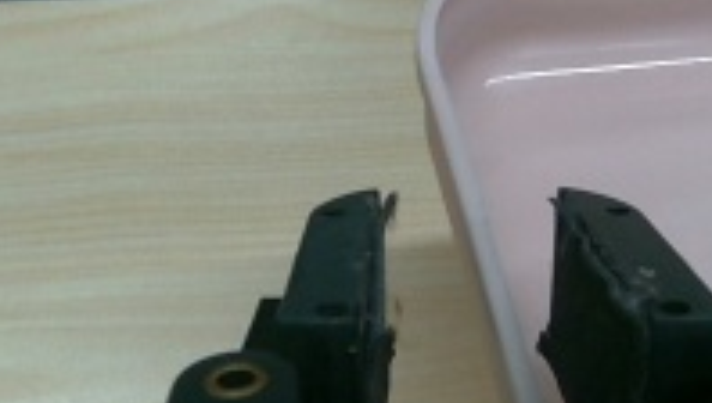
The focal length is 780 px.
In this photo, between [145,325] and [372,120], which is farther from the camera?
[372,120]

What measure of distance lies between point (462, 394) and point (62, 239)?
0.363 feet

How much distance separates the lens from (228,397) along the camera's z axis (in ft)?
0.223

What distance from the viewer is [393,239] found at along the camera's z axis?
21.5 centimetres

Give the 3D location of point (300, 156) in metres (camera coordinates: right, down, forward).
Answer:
(-0.015, -0.013, 0.223)

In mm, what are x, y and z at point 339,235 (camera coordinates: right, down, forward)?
(-2, 4, 94)

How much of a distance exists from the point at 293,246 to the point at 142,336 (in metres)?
0.044

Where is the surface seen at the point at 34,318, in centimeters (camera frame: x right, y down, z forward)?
(-7.9, 2.9, 19.8)

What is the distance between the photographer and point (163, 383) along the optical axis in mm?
194

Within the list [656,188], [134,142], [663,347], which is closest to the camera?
[663,347]

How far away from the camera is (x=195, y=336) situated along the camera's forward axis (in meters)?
0.199

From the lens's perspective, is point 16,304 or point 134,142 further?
point 134,142

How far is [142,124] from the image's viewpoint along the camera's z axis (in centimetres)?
22.3

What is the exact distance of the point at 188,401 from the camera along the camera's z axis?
6.8 centimetres

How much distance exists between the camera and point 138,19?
0.778ft

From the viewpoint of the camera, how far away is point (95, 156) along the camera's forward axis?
0.217m

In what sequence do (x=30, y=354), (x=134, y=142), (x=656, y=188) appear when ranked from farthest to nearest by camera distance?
1. (x=134, y=142)
2. (x=30, y=354)
3. (x=656, y=188)

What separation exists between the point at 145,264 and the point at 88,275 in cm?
1.4

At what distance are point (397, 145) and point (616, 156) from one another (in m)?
0.073

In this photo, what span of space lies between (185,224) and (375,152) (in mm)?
57

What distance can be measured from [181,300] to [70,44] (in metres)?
0.085

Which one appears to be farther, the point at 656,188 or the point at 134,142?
the point at 134,142

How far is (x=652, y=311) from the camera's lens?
7.1 centimetres
